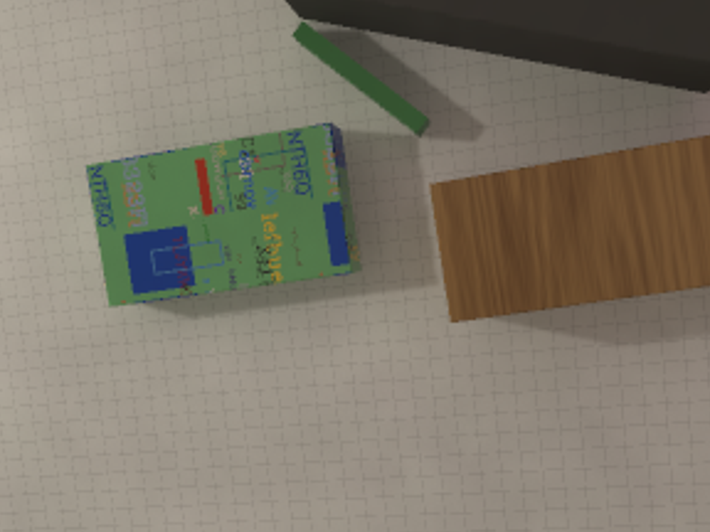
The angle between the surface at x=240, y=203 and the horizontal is 0°.
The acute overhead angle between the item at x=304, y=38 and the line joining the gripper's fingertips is 39°.
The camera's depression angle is 81°.
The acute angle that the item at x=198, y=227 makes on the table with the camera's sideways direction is 8°.
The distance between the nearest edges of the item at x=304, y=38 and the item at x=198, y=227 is 2 centimetres.
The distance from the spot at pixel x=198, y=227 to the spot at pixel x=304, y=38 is 10 centimetres.
